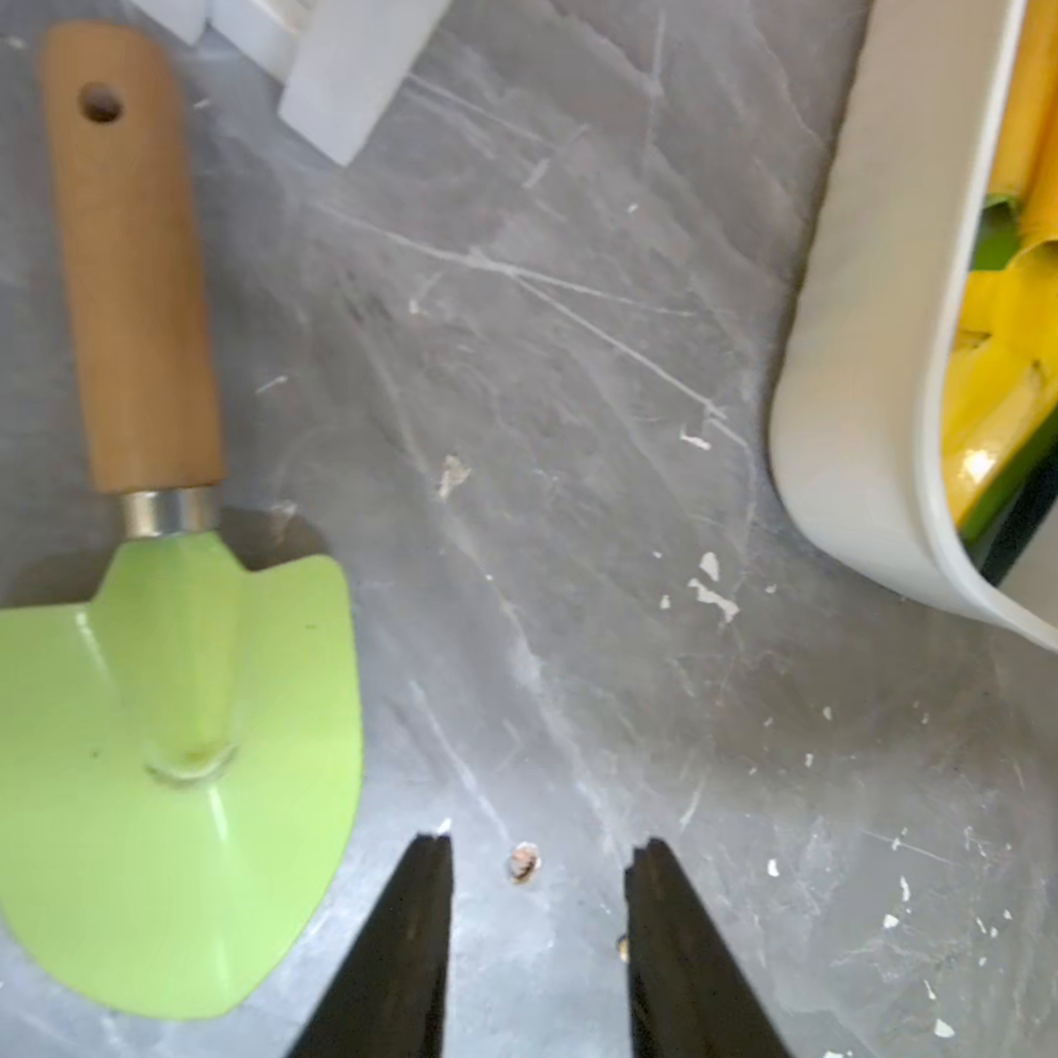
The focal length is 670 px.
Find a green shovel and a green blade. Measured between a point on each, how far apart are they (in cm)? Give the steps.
Green shovel: pixel (161, 709), depth ≈ 13.0 cm
Green blade: pixel (161, 883), depth ≈ 13.6 cm
Gap across the image ≈ 3.5 cm
Depth gap = 13.6 - 13.0 = 0.6 cm
Total distance = √(gap across the image² + depth gap²) = √(3.5² + 0.6²) = 3.6 cm
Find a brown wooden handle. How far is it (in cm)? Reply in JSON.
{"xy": [115, 105], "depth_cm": 12.0}
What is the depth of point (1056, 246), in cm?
19.7
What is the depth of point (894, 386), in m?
0.181
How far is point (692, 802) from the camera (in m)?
0.219
